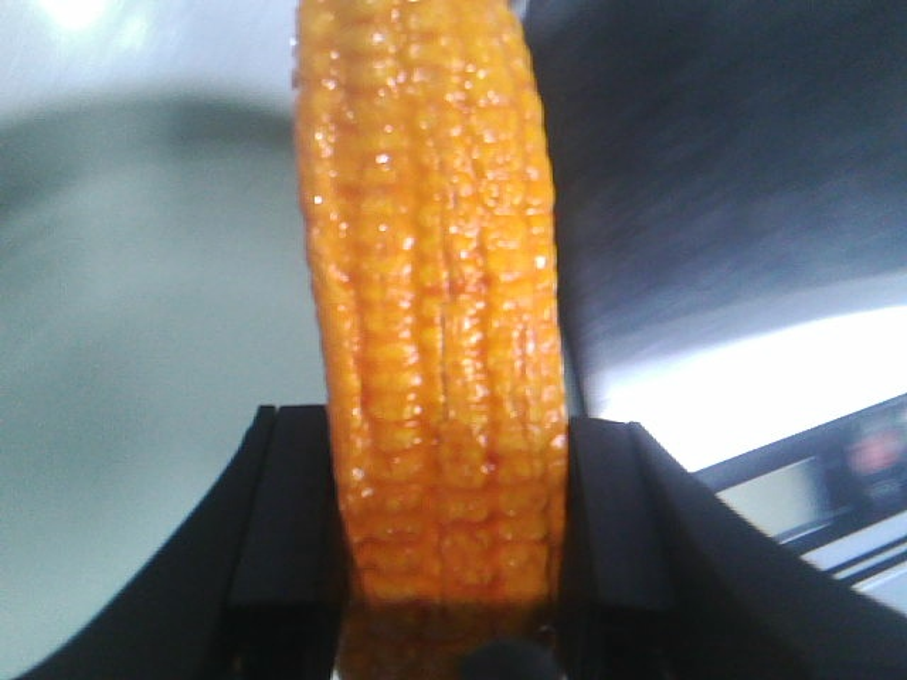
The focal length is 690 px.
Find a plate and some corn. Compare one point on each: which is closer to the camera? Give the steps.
Plate: at (129, 356), depth ≈ 18.2 cm
Corn: at (441, 326), depth ≈ 9.2 cm
Comparison: 9.2 < 18.2
Closer to the camera: corn
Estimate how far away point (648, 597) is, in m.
0.081
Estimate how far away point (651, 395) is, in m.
0.179
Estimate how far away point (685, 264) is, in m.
0.181
